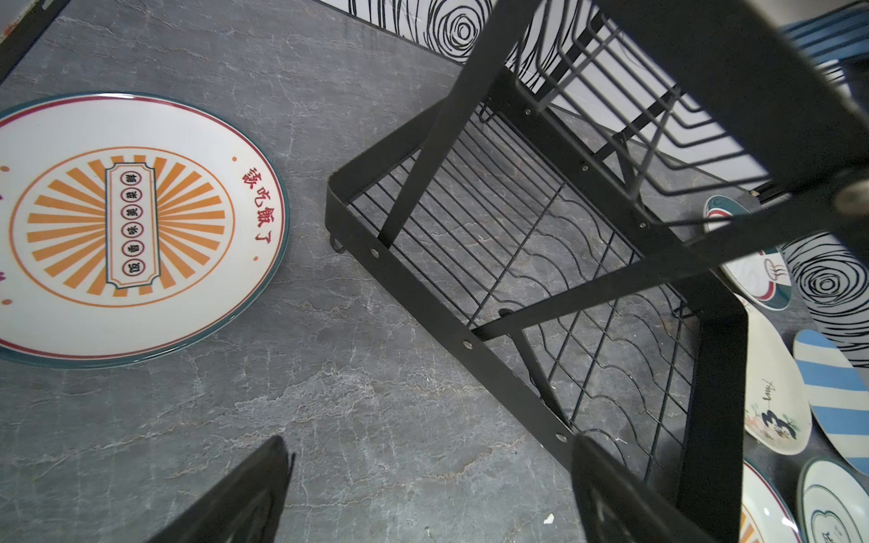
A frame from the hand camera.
Operator: how far till the fingertips are even with the sunburst plate at [131, 225]
[A] 0.313 m
[B] 0.159 m
Robot: B
Operator: Which way should I jog the tool to line it up with the sunburst plate at [131, 225], left or right?
[A] left
[B] right
Robot: A
Operator: Quick one: in the hand's frame, is the sunburst plate at [131, 225] up or down from the tool line, and how far?
Robot: up 0.018 m
